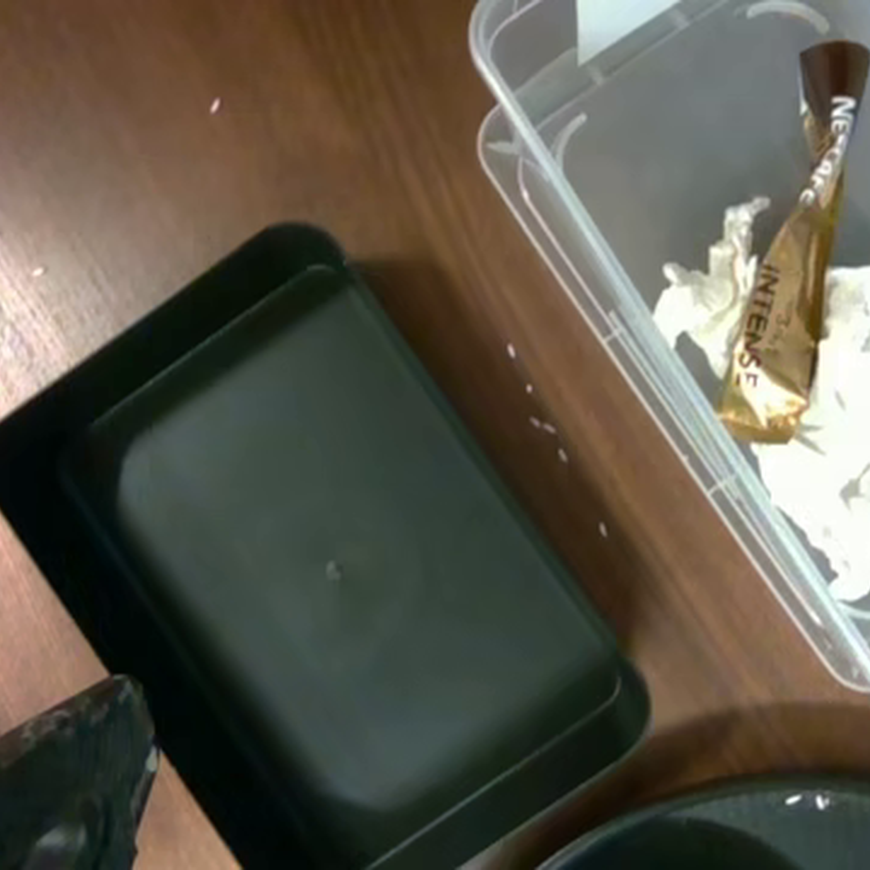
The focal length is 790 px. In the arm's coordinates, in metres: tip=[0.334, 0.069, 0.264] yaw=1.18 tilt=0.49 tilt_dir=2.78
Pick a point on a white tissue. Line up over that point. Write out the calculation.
White tissue: at (868, 457)
Going straight down, the gripper lands at: (547, 530)
Error right in the picture ≈ 0.139 m
Error up in the picture ≈ 0.035 m
Picture right, in the arm's axes = (cos(yaw), sin(yaw)) = (cos(1.18), sin(1.18)) = (0.381, 0.925)
Picture up, in the arm's axes = (-sin(yaw), cos(yaw)) = (-0.925, 0.381)
Move = error right · picture right + error up · picture up = 0.139 · (0.381, 0.925) + 0.035 · (-0.925, 0.381) = (0.021, 0.142) m
Target = tip + move = (0.334, 0.069) + (0.021, 0.142) = (0.355, 0.211) m
Distance to move = √(0.021² + 0.142²) = 0.144 m
Lined up already (within 0.02 m)? 0.144 ≥ 0.02, so no
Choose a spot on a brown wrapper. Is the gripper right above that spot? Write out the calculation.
Brown wrapper: at (772, 366)
Going straight down, the gripper lands at: (547, 530)
Error right in the picture ≈ 0.095 m
Error up in the picture ≈ 0.074 m
Picture right, in the arm's axes = (cos(yaw), sin(yaw)) = (cos(1.18), sin(1.18)) = (0.381, 0.925)
Picture up, in the arm's axes = (-sin(yaw), cos(yaw)) = (-0.925, 0.381)
Move = error right · picture right + error up · picture up = 0.095 · (0.381, 0.925) + 0.074 · (-0.925, 0.381) = (-0.032, 0.116) m
Target = tip + move = (0.334, 0.069) + (-0.032, 0.116) = (0.302, 0.185) m
Distance to move = √((-0.032)² + 0.116²) = 0.120 m
Lined up (within 0.02 m)? 0.120 ≥ 0.02, so no
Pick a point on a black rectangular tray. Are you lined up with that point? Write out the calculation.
Black rectangular tray: at (300, 566)
Going straight down, the gripper lands at: (547, 530)
Error right in the picture ≈ -0.116 m
Error up in the picture ≈ -0.018 m
Picture right, in the arm's axes = (cos(yaw), sin(yaw)) = (cos(1.18), sin(1.18)) = (0.381, 0.925)
Picture up, in the arm's axes = (-sin(yaw), cos(yaw)) = (-0.925, 0.381)
Move = error right · picture right + error up · picture up = -0.116 · (0.381, 0.925) + (-0.018) · (-0.925, 0.381) = (-0.028, -0.114) m
Target = tip + move = (0.334, 0.069) + (-0.028, -0.114) = (0.306, -0.045) m
Distance to move = √((-0.028)² + (-0.114)²) = 0.117 m
Lined up (within 0.02 m)? 0.117 ≥ 0.02, so no
